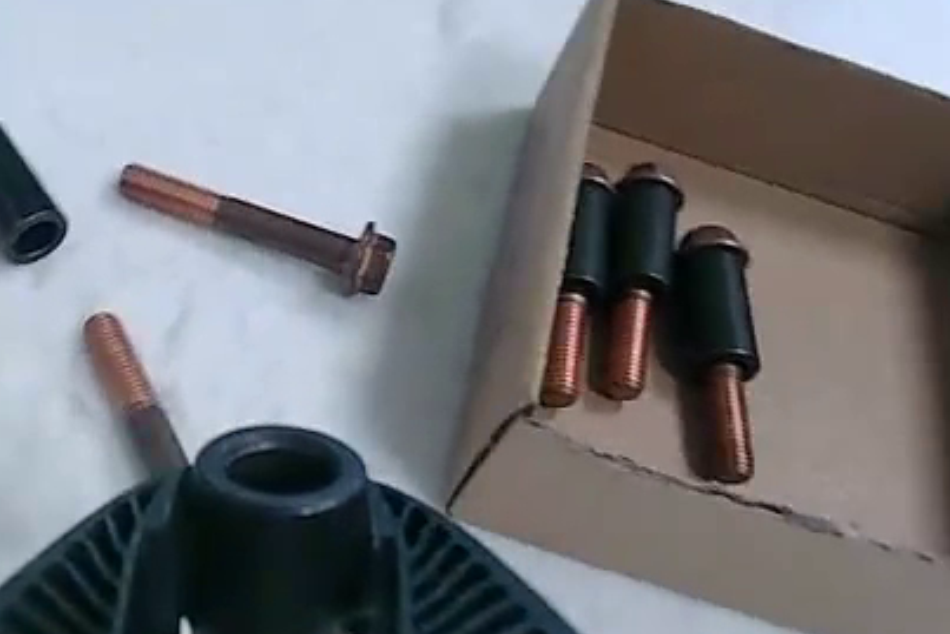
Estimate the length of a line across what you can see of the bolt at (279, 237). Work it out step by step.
Real span: about 7.1 cm
Edges: (129, 200), (387, 265)
Apparent span = sqrt((387 - 129)^2 + (265 - 200)^2) = 266 px
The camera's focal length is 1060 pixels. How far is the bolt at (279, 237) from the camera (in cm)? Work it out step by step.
Depth = focal length * real span / apparent span = 1060 * 7.1 / 266 = 28.3 cm
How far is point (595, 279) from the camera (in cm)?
27.2
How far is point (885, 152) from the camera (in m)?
0.31
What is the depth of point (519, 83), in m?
0.34
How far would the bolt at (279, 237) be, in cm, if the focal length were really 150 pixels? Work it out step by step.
Depth = focal length * real span / apparent span = 150 * 7.1 / 266 = 4.0 cm
